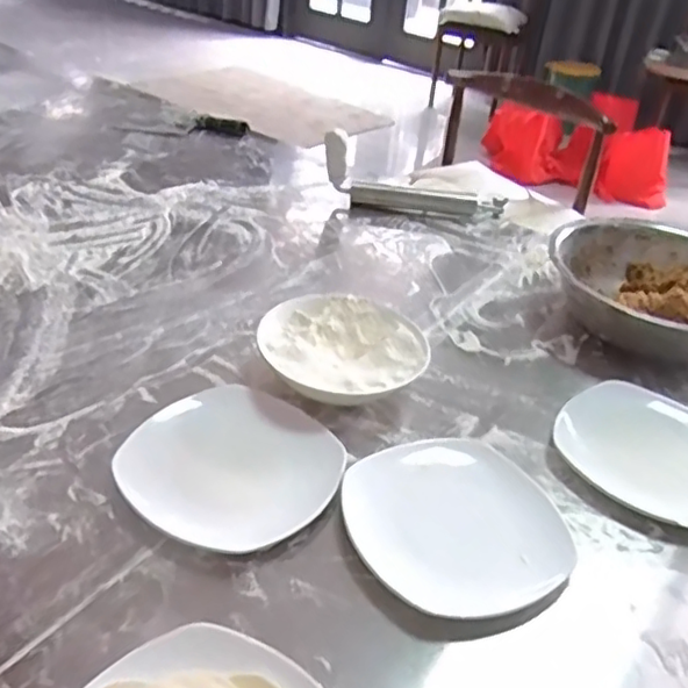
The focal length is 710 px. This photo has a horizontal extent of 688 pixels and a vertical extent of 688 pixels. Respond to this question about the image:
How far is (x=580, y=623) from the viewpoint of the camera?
0.54 meters

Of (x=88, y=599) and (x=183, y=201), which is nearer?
(x=88, y=599)

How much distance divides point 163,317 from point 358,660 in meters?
0.45

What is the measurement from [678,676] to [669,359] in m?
0.39

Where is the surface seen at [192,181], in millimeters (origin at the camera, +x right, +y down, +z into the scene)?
(-239, -256, 1120)

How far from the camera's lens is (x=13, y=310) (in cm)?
78.6

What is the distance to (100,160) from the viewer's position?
1145 mm

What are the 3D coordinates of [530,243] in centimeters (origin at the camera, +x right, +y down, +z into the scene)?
(27.4, -14.8, 104.2)

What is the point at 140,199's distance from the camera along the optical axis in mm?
1047

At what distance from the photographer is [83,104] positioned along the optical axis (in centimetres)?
141.8

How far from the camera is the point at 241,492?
566mm

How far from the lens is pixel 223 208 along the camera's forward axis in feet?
3.42

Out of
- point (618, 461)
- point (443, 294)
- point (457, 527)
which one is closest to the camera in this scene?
point (457, 527)

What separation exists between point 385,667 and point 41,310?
538mm

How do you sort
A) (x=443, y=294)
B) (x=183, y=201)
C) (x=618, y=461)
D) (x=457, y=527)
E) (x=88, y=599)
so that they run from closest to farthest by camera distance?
(x=88, y=599) → (x=457, y=527) → (x=618, y=461) → (x=443, y=294) → (x=183, y=201)

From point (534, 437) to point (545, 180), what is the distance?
84.45 inches

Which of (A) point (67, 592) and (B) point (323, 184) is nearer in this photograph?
(A) point (67, 592)

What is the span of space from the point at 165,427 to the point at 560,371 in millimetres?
436

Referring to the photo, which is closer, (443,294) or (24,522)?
(24,522)

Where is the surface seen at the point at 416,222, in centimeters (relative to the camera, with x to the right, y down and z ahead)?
(10.9, -18.3, 107.1)

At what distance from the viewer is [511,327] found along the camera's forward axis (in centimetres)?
84.8

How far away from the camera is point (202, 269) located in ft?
2.94

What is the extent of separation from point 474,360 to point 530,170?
195.9cm
